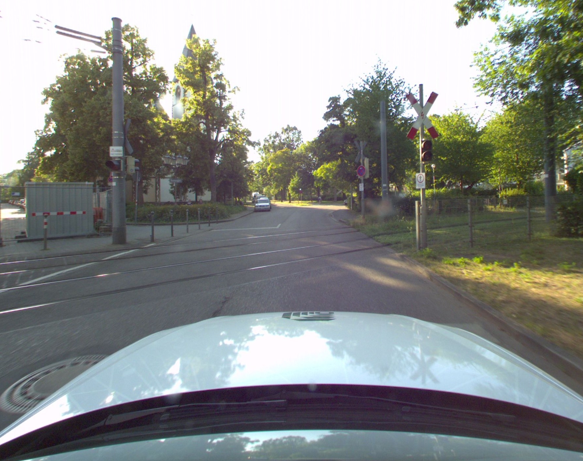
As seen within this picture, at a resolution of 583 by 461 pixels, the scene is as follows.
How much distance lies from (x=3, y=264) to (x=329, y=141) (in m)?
21.6

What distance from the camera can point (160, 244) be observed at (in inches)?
415

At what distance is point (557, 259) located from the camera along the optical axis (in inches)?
246

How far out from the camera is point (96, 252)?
30.9 feet

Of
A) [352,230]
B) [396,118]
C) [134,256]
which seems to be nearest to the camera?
[134,256]

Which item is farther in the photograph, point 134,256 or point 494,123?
point 494,123

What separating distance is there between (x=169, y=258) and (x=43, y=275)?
240 centimetres

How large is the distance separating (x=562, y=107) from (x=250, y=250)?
10.9 m

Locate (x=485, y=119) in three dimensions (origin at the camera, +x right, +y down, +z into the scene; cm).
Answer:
(1967, -1104, 3037)

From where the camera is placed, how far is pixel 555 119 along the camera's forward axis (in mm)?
9717

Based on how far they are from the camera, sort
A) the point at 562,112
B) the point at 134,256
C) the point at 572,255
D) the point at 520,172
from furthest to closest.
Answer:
1. the point at 520,172
2. the point at 562,112
3. the point at 134,256
4. the point at 572,255

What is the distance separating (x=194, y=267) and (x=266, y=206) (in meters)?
28.6

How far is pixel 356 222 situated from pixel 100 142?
69.2 feet

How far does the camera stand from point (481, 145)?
23793mm

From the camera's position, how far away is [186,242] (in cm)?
1113

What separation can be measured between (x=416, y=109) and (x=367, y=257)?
405 cm

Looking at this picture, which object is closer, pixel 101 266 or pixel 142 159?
pixel 101 266

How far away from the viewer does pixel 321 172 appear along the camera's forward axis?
188 ft

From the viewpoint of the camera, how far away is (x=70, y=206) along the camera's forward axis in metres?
12.9

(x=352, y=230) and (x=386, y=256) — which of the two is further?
(x=352, y=230)

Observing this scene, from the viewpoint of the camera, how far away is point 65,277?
255 inches

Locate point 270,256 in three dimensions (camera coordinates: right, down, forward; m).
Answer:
(-0.52, 0.60, 8.14)

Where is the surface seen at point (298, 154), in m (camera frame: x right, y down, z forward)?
(1.78, -17.99, 74.95)
